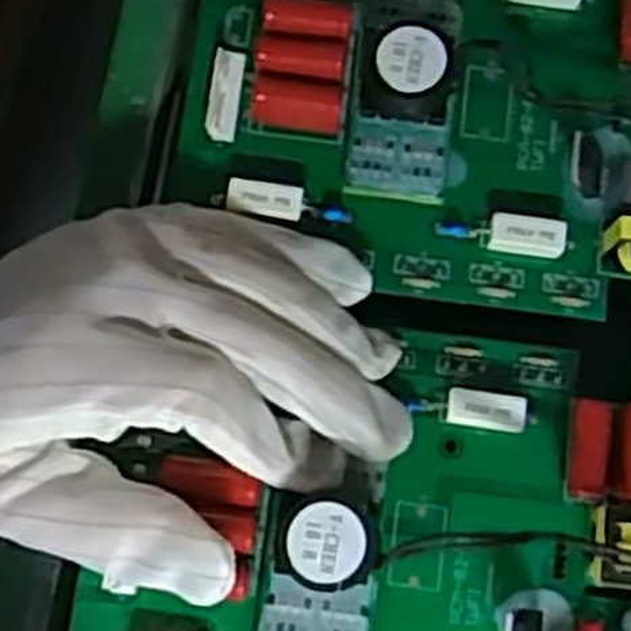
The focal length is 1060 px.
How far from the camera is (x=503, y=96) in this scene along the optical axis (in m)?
0.33

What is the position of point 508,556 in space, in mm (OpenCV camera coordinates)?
(55, 69, 308)

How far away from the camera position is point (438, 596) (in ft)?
1.01

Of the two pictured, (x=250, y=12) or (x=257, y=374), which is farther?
(x=250, y=12)

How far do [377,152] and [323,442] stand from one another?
3.53 inches

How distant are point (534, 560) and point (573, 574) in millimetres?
12

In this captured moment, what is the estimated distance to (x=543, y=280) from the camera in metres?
0.32

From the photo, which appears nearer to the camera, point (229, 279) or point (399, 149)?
point (229, 279)

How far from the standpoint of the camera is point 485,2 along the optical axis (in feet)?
1.09

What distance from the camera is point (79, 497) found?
28.1cm

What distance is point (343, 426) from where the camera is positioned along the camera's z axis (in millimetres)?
295

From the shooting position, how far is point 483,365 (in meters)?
0.32

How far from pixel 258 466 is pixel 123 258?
0.07m

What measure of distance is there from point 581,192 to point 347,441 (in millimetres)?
106

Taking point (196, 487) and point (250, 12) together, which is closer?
point (196, 487)

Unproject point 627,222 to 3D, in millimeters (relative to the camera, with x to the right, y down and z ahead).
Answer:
(90, -27, 304)

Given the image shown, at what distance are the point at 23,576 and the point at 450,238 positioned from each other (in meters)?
0.16

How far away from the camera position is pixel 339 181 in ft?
1.07

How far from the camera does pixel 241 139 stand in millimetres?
330

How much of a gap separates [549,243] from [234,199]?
0.10m

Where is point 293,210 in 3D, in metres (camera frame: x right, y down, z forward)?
(-0.006, -0.032, 0.317)
